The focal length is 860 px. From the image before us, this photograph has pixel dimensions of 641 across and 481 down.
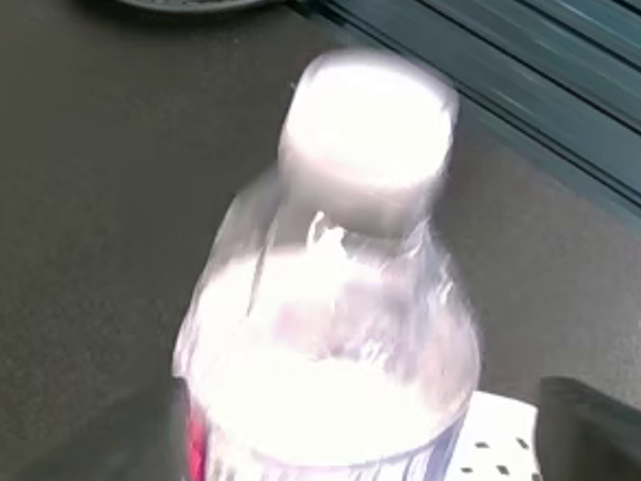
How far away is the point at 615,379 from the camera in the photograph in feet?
1.146

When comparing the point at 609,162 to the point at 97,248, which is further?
the point at 609,162

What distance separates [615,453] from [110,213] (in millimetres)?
316

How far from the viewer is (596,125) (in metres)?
0.439

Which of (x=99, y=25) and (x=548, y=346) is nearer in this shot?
(x=548, y=346)

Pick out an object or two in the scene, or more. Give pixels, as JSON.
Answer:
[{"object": "cap", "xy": [366, 136]}, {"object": "bottle", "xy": [333, 337]}]

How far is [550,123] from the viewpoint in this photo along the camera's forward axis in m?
0.437

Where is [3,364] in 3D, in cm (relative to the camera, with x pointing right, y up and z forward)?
(-12.4, -4.8, 32.6)

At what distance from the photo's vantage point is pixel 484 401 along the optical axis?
336 millimetres

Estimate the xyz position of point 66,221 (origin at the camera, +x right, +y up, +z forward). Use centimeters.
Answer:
(-11.1, 0.8, 36.9)

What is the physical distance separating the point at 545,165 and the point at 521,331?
0.328ft

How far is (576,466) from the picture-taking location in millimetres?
92

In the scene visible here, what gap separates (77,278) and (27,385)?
5.1 centimetres

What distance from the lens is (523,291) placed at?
0.370 metres

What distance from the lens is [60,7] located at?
1.471ft

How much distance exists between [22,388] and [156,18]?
0.217 metres

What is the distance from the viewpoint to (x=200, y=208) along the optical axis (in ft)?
1.246
